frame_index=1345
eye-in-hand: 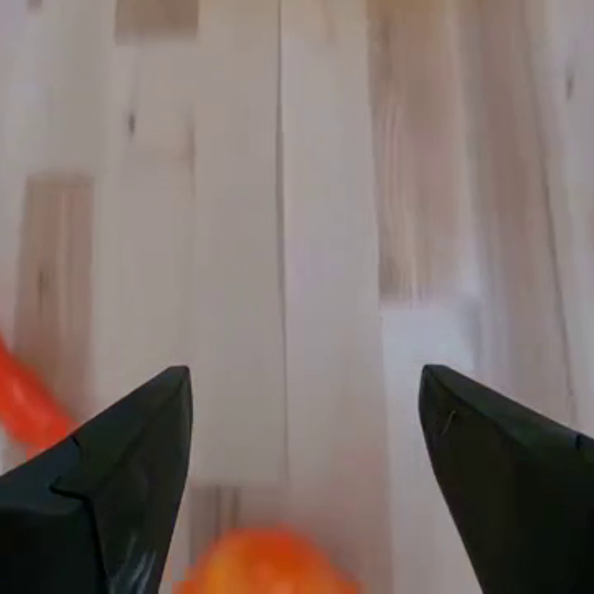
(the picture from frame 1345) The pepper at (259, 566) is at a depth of 0.192 m.
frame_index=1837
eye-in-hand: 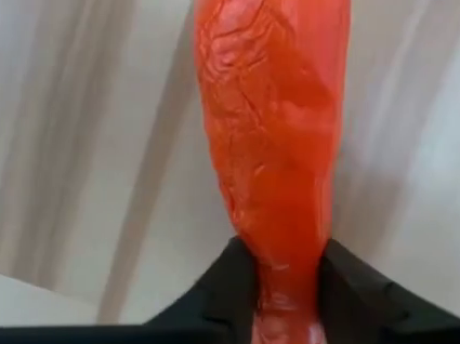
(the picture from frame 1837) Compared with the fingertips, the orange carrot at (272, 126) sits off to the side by 0.005 m to the left.
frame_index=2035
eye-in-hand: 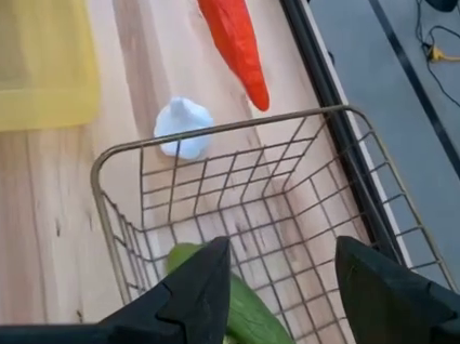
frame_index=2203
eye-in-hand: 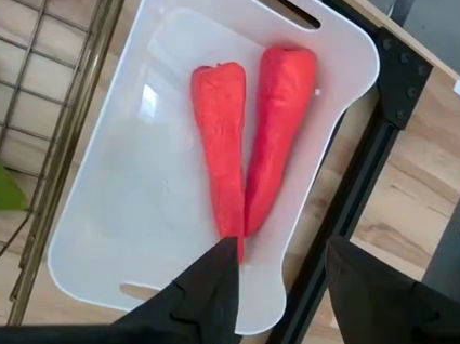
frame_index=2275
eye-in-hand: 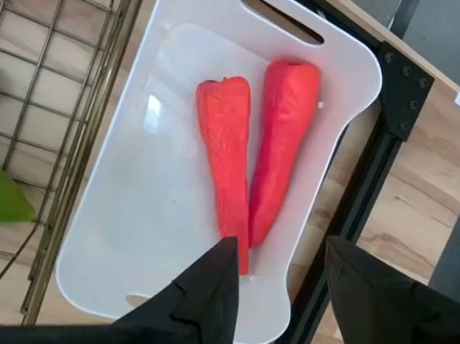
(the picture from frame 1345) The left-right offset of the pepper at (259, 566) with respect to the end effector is 0.009 m to the left.
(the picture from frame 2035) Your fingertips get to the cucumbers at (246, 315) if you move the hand 0.013 m to the left, 0.138 m down and 0.138 m forward.
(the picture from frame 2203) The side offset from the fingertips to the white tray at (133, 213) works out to 0.095 m to the left.
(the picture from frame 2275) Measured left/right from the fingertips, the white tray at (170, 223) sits 0.070 m to the left.
